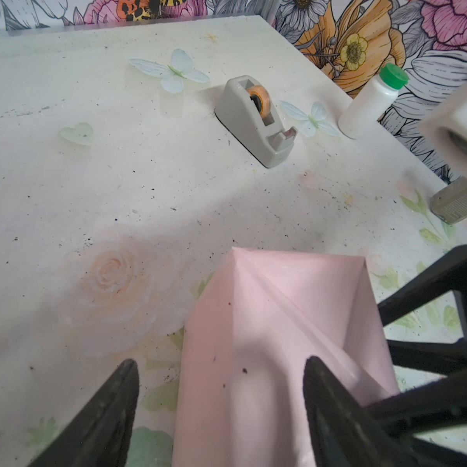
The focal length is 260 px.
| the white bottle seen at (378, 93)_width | 0.049 meters. |
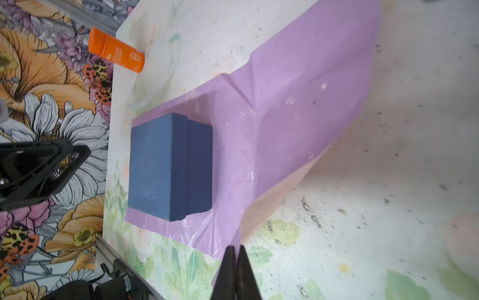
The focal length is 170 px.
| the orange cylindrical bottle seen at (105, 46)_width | 0.052 meters. |
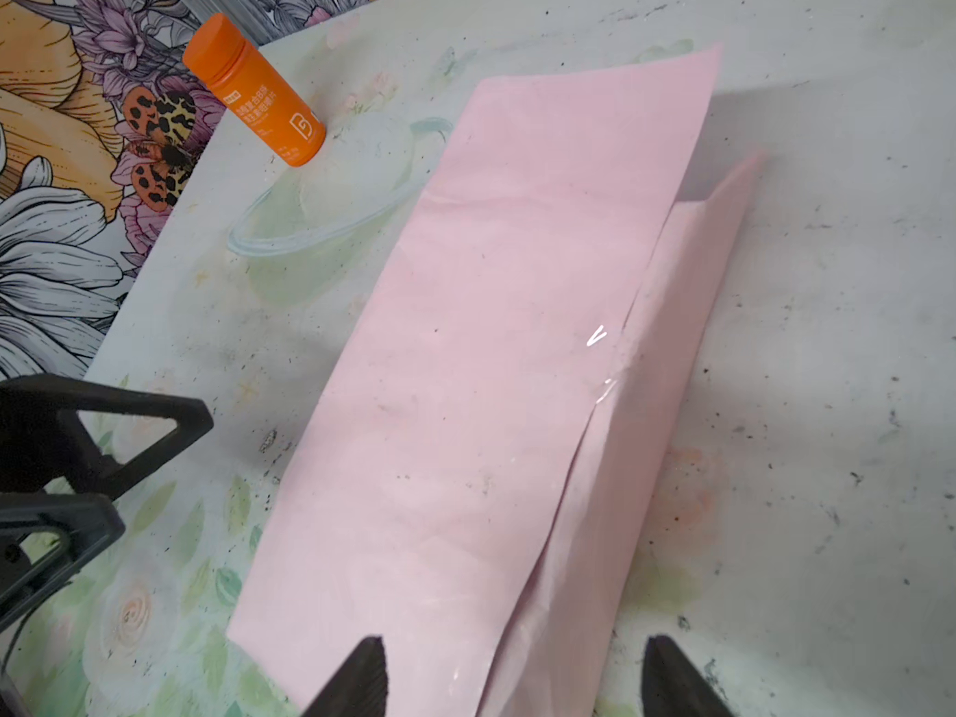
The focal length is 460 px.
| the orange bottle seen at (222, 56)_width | 0.050 meters. |
